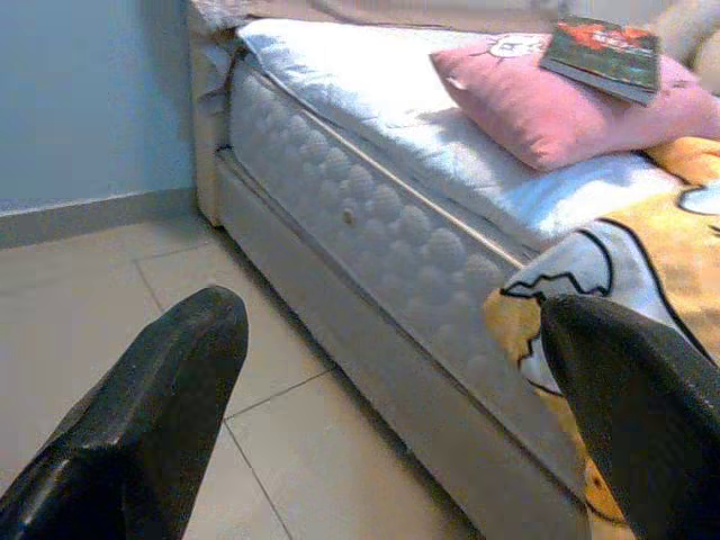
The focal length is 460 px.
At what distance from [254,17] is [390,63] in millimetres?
362

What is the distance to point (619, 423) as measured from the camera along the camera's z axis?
77 mm

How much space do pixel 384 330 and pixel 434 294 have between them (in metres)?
0.163

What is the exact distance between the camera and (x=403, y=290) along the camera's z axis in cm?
73.2

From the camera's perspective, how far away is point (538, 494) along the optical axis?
23.69 inches

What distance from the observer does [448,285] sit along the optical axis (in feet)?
2.129

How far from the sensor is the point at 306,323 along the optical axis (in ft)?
3.414

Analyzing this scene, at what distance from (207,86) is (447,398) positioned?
88.7cm

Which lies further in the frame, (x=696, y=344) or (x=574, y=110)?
(x=574, y=110)

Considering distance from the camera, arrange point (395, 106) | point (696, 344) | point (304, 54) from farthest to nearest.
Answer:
point (304, 54) → point (395, 106) → point (696, 344)

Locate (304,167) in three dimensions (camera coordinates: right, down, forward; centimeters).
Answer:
(-10.4, -19.3, 88.0)

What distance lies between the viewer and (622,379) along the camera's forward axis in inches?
2.96

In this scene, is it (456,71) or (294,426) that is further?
(294,426)

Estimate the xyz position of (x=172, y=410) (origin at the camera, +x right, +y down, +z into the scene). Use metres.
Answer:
(-0.027, 0.020, 0.066)

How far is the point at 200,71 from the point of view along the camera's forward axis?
42.50 inches

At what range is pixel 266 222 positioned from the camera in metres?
1.085

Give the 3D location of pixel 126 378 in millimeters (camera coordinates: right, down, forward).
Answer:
(-33, 16, 65)

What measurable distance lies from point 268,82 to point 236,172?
27.8cm

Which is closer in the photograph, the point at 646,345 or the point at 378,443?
the point at 646,345

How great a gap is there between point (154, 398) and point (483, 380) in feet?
2.046

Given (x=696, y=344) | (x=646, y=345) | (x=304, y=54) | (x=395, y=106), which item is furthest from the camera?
(x=304, y=54)

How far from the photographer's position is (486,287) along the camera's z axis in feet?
1.960

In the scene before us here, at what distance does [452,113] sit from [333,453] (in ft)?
2.078
